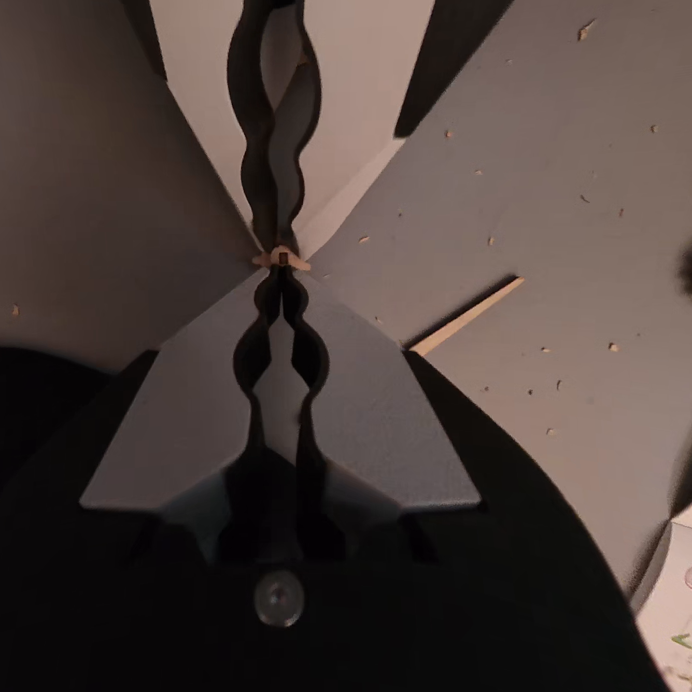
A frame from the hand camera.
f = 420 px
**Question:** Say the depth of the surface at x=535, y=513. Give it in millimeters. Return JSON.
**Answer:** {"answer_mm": 71}

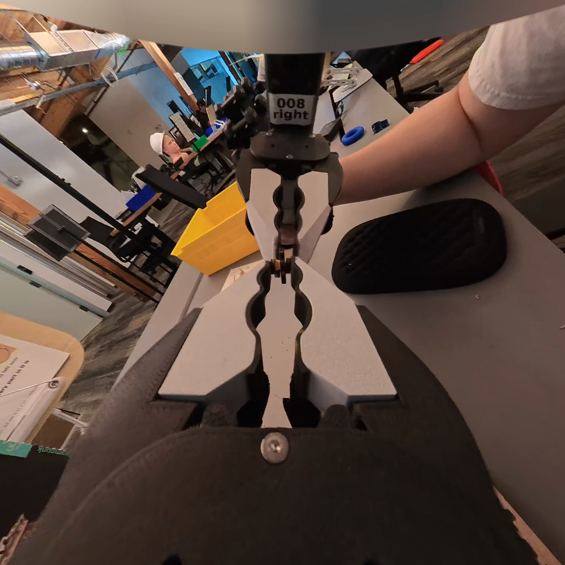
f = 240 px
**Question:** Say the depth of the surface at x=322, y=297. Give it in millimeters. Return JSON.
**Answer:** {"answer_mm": 100}

